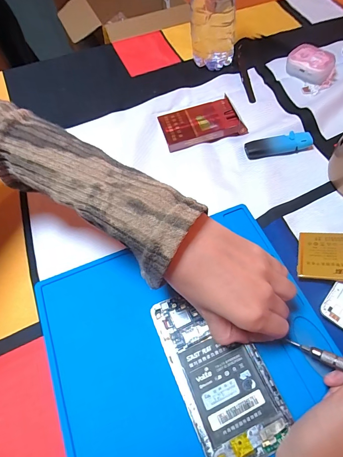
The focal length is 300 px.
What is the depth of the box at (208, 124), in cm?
39.5
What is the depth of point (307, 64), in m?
0.441
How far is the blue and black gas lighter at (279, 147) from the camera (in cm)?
37.9
